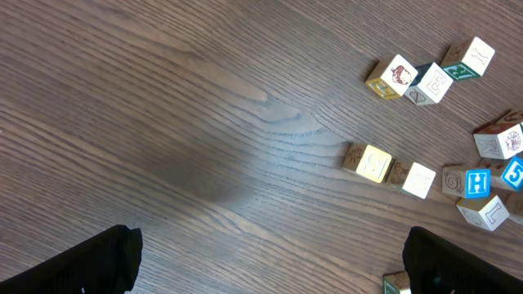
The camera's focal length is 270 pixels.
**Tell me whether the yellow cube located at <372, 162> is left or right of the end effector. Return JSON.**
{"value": "right"}

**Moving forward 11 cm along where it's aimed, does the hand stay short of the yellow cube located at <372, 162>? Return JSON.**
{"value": true}

